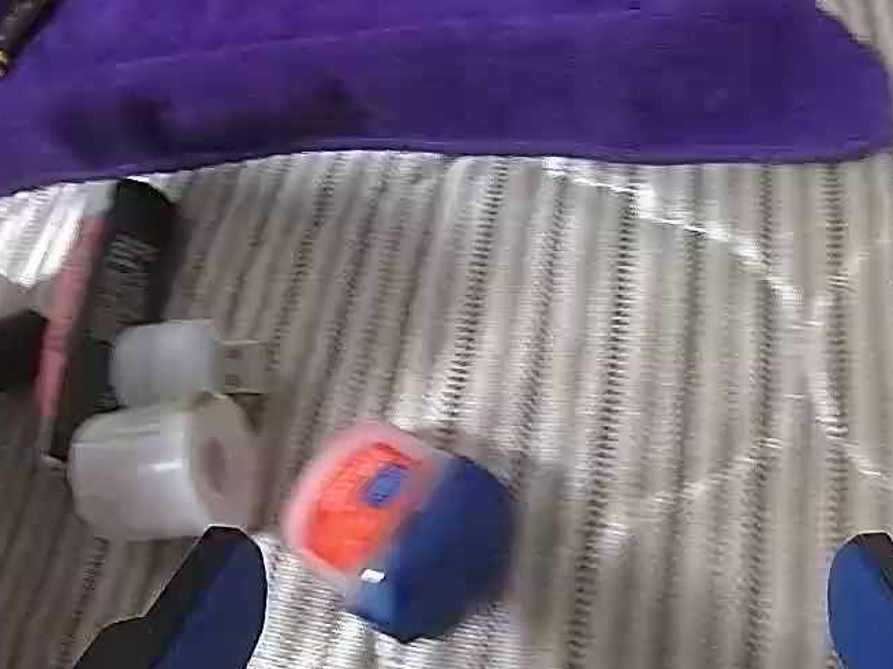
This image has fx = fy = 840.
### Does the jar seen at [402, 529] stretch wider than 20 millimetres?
Yes

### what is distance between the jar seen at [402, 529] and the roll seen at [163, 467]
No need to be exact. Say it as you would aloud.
Fifty millimetres

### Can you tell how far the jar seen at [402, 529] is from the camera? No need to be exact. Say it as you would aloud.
One hundred forty-two millimetres

